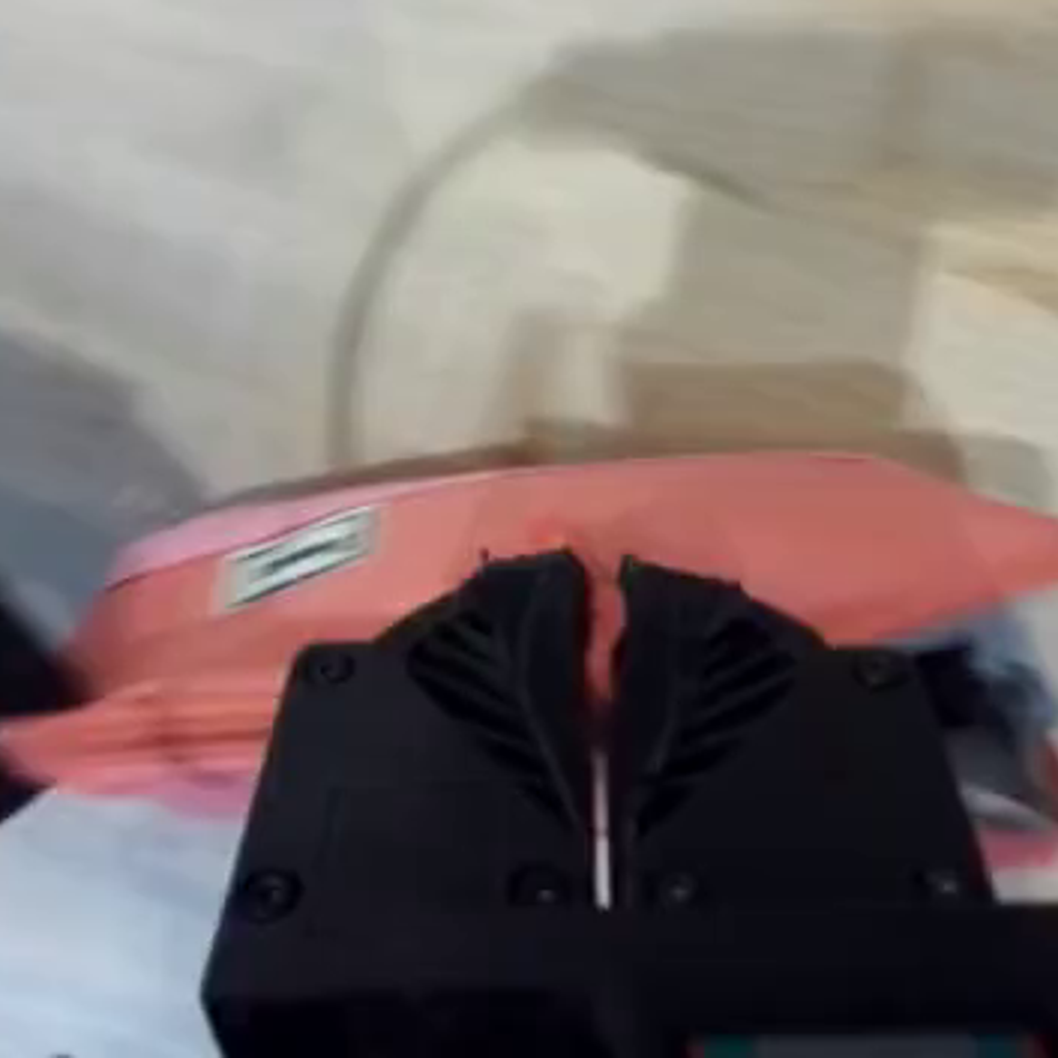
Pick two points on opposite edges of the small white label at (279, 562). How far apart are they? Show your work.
Real size ≈ 3.8 cm
Opposite edges: (218, 586), (372, 526)
Size in pixels = √((372 - 218)² + (586 - 526)²) = 165 px
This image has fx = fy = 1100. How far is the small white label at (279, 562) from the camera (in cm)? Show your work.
Depth = focal length · real size / size in pixels = 1100 · 3.8 / 165 = 25.3 cm
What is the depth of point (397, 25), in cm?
26.2
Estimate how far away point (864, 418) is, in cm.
28.3
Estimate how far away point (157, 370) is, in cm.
28.7
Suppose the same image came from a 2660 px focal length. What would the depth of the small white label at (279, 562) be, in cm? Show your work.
Depth = focal length · real size / size in pixels = 2660 · 3.8 / 165 = 61.3 cm
